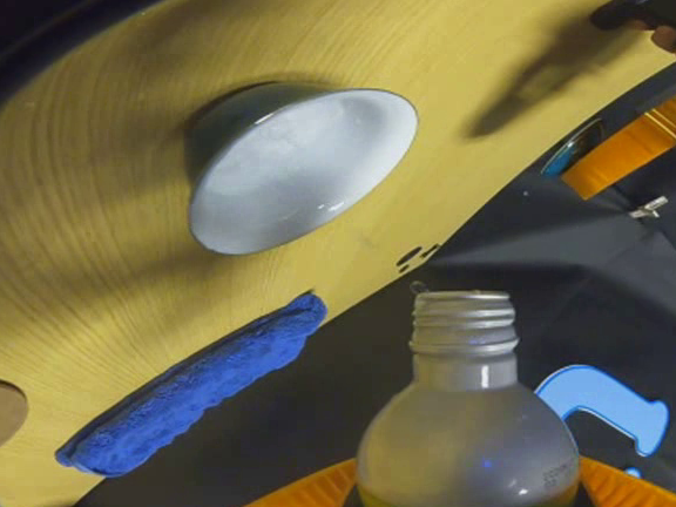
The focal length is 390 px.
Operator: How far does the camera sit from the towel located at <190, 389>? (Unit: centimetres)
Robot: The depth is 32.5 centimetres.
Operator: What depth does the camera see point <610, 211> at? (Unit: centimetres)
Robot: 55.3 centimetres, roughly.
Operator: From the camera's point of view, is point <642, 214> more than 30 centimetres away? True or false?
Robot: true
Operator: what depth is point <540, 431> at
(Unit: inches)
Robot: Roughly 2.7 inches.
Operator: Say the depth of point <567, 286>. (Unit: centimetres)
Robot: The camera is 52.8 centimetres from point <567, 286>.
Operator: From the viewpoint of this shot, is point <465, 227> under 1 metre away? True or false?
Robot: true
